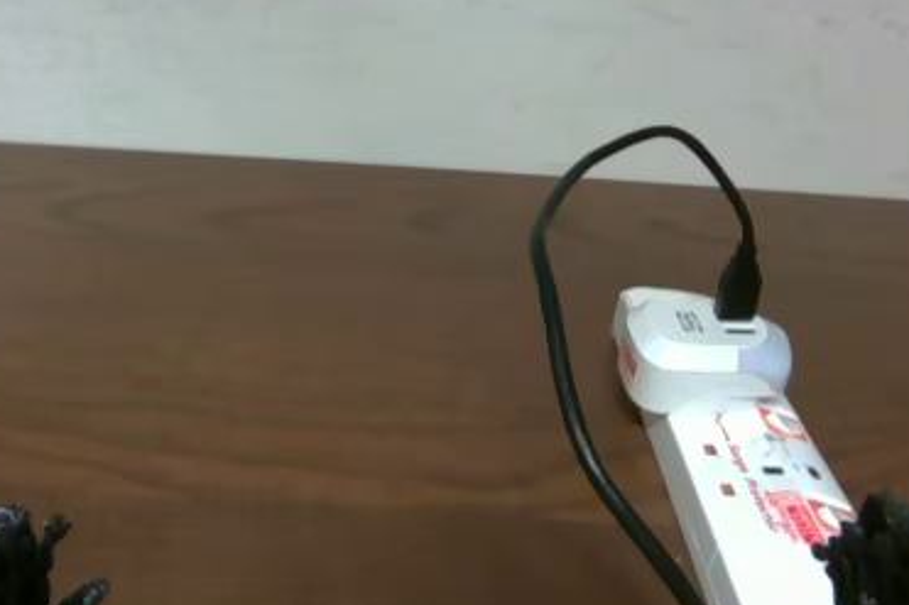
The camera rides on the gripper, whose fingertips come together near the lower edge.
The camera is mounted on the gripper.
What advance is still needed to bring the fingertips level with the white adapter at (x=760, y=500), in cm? Close to 17.6 cm.
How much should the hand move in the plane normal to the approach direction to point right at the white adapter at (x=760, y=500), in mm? Shift 128 mm to the right and 132 mm down.
